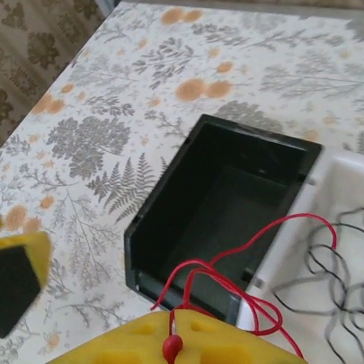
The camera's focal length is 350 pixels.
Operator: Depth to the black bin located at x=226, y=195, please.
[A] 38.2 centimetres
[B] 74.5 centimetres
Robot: A
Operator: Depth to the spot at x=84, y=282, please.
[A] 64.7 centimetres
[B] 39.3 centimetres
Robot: B
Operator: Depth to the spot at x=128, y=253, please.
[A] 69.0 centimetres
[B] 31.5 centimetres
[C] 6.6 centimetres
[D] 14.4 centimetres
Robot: B
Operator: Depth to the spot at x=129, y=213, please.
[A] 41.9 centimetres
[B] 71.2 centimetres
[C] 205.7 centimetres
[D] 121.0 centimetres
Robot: A
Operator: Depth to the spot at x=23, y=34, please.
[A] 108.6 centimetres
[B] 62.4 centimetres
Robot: B
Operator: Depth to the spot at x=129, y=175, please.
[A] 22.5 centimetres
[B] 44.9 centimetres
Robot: B
